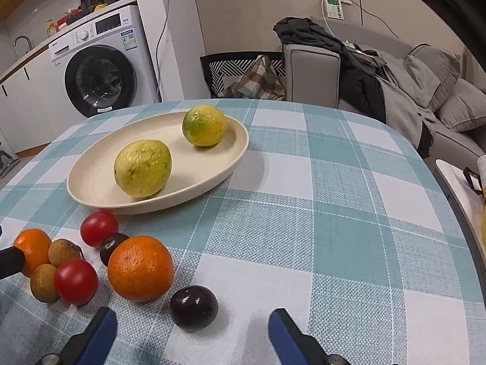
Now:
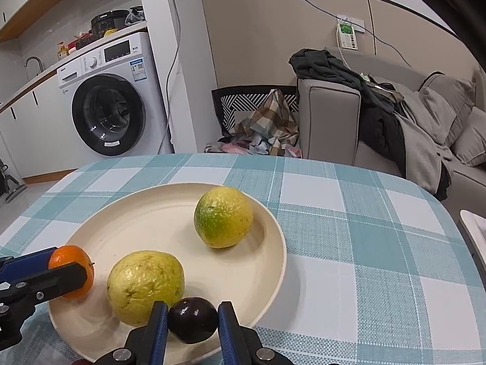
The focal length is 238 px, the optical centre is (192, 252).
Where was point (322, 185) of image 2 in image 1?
[288, 116]
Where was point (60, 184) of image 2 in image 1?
[64, 135]
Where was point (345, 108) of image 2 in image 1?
[324, 69]
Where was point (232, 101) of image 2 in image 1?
[220, 67]
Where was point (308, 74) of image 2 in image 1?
[291, 39]
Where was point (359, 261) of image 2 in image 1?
[314, 157]
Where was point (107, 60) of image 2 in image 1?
[99, 32]
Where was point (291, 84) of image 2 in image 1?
[277, 50]
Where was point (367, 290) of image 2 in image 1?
[321, 173]
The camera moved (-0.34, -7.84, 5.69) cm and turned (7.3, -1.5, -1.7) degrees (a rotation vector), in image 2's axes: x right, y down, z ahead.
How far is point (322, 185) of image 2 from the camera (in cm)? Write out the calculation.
Match in image 1: (288, 116)
Lens distortion: too large to triangulate
Depth ≈ 25.7 cm
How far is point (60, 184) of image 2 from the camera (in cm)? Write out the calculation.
Match in image 1: (64, 135)
Lens distortion: too large to triangulate
Depth ≈ 41.5 cm
